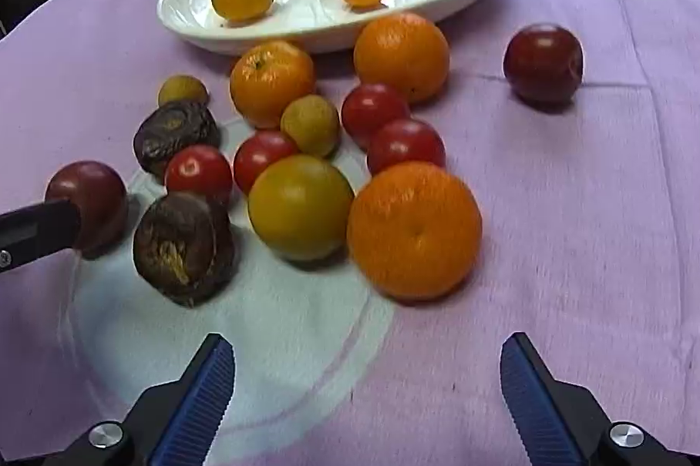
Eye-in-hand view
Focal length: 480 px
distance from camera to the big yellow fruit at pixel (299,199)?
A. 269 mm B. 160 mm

B

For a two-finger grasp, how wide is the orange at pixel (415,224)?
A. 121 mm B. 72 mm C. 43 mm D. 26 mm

C

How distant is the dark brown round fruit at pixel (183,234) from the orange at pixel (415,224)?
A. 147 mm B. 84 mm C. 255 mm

B

